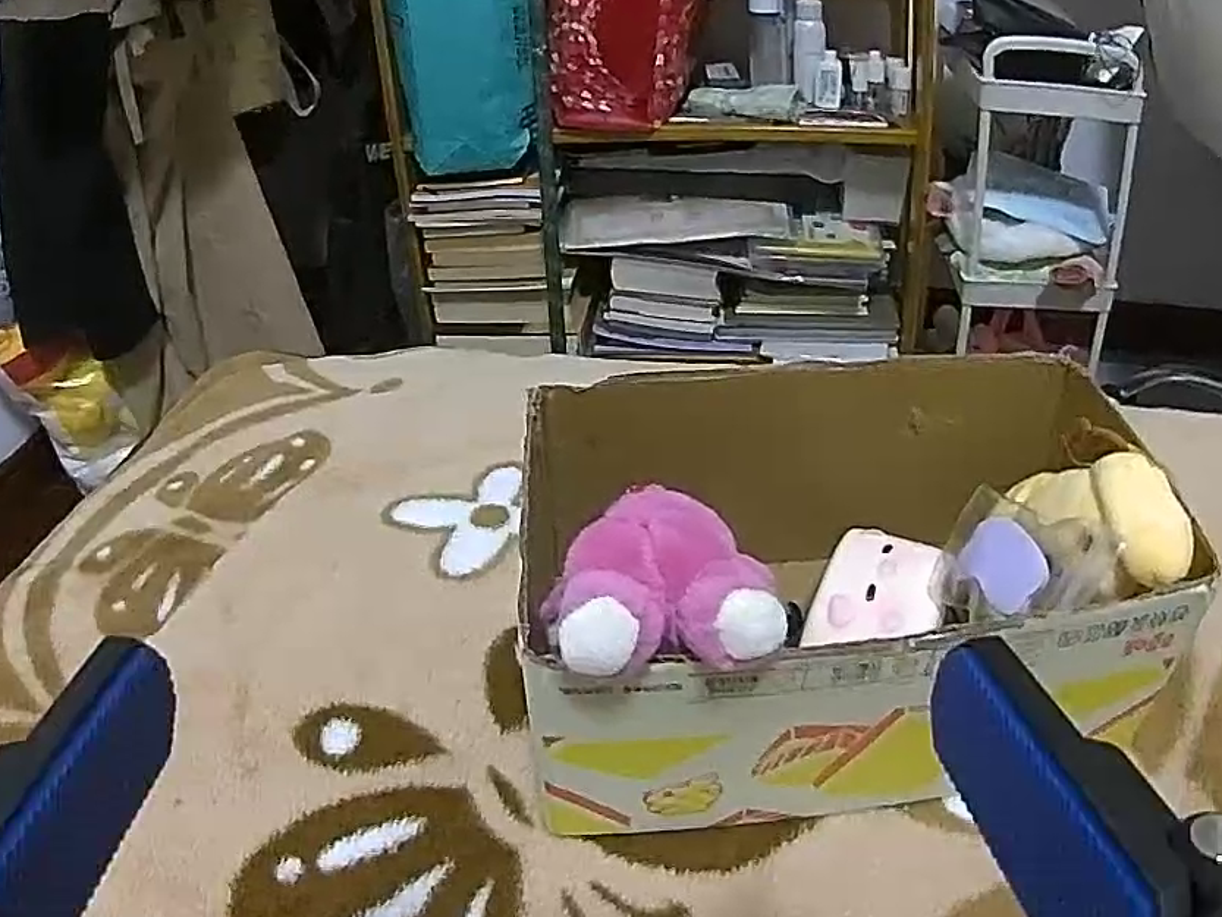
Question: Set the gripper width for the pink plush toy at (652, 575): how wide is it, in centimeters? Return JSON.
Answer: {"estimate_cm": 5.9}

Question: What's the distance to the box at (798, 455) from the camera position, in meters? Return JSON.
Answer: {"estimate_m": 0.383}

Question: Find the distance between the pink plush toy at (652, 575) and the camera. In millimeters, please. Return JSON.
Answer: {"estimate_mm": 246}

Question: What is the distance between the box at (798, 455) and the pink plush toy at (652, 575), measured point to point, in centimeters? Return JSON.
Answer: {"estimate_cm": 16.0}

